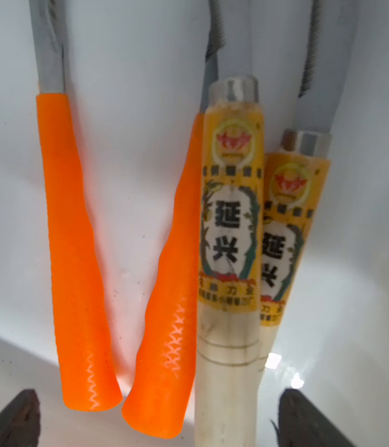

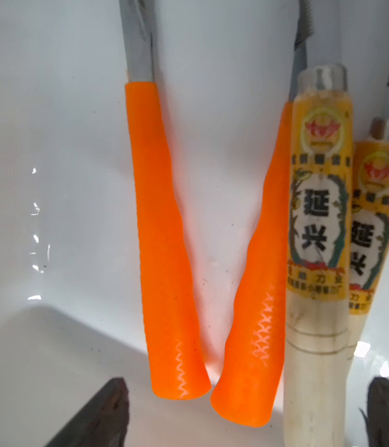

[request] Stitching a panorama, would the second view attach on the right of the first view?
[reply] No.
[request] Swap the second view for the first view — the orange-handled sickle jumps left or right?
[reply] Left.
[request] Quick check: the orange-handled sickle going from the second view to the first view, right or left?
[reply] Left.
